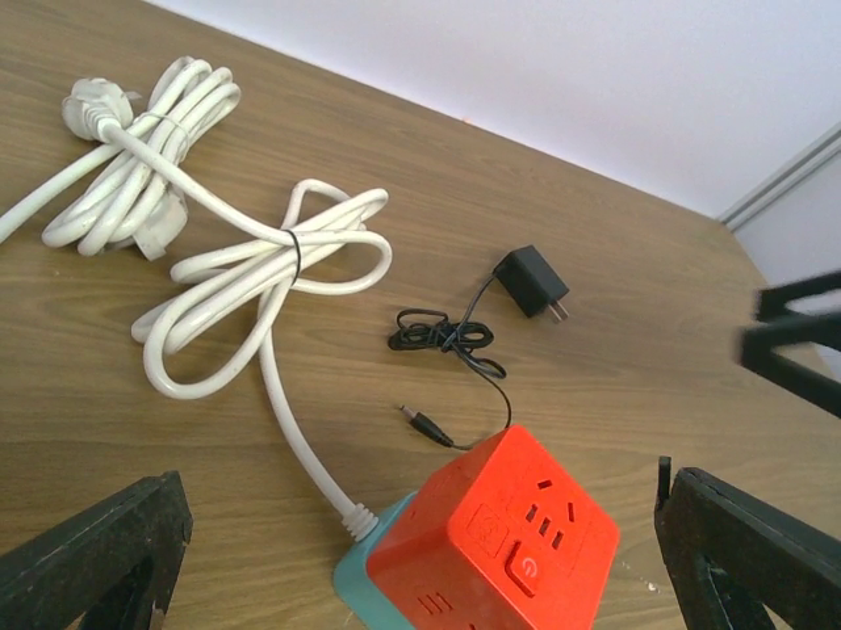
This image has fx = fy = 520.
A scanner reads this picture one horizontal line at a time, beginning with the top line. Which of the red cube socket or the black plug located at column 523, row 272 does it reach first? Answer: the black plug
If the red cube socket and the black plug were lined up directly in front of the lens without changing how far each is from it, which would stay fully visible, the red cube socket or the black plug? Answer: the red cube socket
